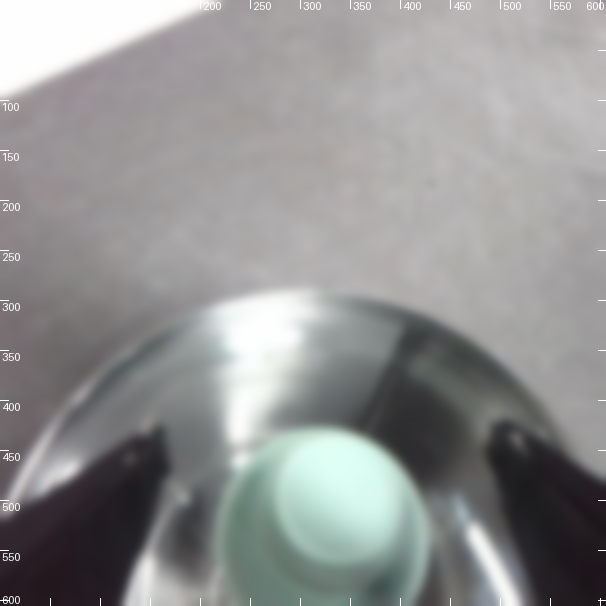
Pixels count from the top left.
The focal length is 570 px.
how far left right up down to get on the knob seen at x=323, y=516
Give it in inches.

left: 0.1, then down: 0.4

